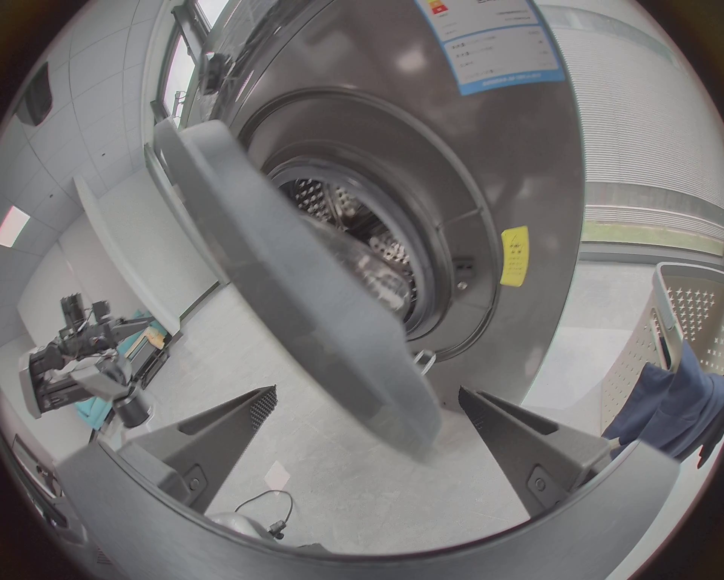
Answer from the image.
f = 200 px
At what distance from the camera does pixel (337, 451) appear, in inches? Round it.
About 19 in.
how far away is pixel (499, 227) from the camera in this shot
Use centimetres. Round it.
Depth: 13 cm.
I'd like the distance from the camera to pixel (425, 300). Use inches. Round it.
About 9 in from the camera.
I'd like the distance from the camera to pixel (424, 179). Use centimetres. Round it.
14 cm, roughly.
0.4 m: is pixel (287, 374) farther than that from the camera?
yep
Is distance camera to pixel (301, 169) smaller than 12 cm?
nope
